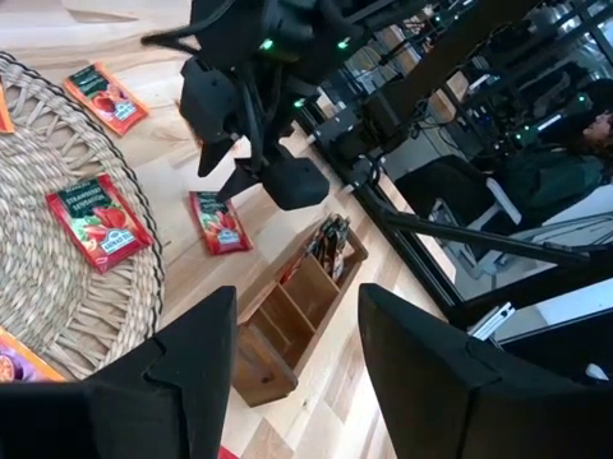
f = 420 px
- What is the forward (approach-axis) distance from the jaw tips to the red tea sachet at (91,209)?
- About 23.3 centimetres.
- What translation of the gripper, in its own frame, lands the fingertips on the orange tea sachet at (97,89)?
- Left by 18.2 centimetres, up by 5.0 centimetres and forward by 35.2 centimetres.
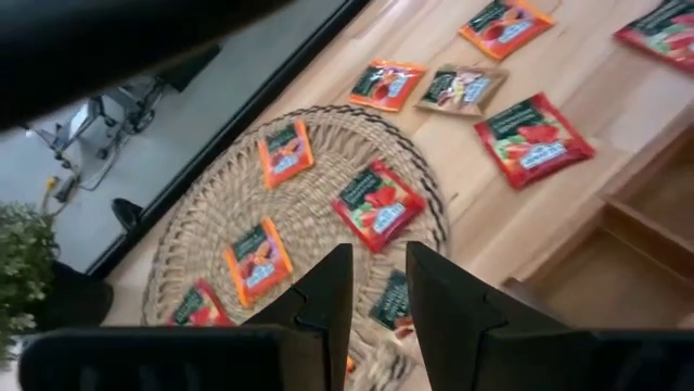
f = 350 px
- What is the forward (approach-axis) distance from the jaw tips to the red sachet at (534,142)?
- About 19.1 centimetres.
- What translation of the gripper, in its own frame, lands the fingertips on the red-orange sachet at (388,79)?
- Right by 3.4 centimetres, up by 4.6 centimetres and forward by 32.7 centimetres.
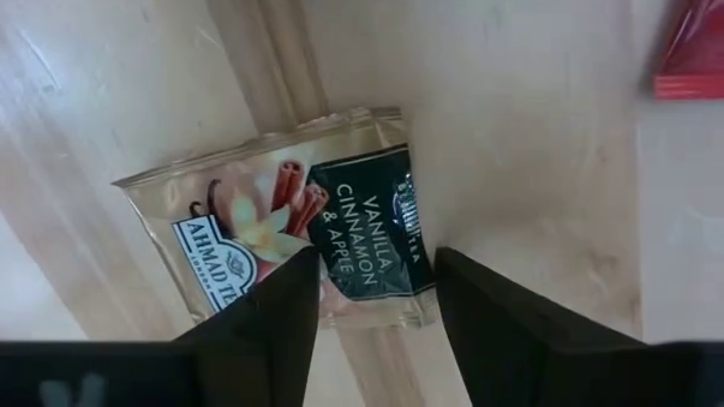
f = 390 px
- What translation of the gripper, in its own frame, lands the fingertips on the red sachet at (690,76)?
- Right by 6.0 centimetres, up by 5.0 centimetres and back by 1.3 centimetres.
